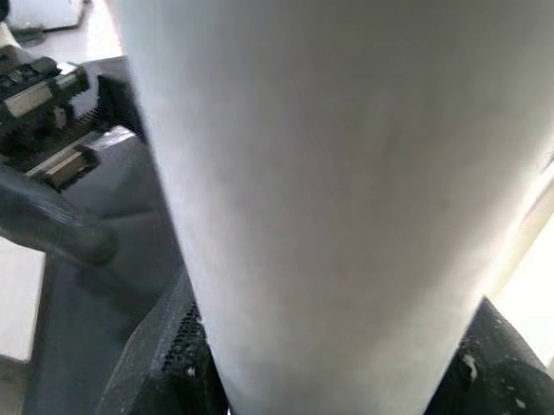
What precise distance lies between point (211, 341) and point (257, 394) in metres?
0.011

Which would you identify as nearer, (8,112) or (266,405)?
(266,405)

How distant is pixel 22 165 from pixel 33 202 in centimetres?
3.9

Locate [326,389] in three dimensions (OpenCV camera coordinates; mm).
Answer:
(7, 26, 55)

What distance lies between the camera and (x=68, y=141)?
17.5cm

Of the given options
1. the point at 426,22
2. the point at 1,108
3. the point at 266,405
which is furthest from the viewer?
the point at 1,108

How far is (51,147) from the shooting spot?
17.0cm

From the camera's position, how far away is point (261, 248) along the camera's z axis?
0.052 meters

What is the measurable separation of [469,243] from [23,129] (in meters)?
0.178

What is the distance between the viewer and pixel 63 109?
0.594 feet

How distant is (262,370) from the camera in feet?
0.184

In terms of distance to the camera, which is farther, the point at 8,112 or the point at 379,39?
the point at 8,112

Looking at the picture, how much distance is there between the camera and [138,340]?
6.4cm

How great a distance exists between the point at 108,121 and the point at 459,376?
7.16 inches

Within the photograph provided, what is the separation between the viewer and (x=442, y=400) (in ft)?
0.209

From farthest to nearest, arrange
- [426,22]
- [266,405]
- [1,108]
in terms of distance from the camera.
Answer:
[1,108] > [266,405] > [426,22]

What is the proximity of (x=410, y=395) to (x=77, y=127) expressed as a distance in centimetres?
17.9

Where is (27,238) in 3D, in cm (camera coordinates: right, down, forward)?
(-8.7, 1.1, 13.4)

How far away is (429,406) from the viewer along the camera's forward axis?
6.6 cm

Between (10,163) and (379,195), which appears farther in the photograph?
(10,163)

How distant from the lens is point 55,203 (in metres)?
0.134

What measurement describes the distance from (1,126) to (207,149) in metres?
0.147

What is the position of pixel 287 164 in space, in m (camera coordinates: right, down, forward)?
(0.001, -0.005, 0.046)
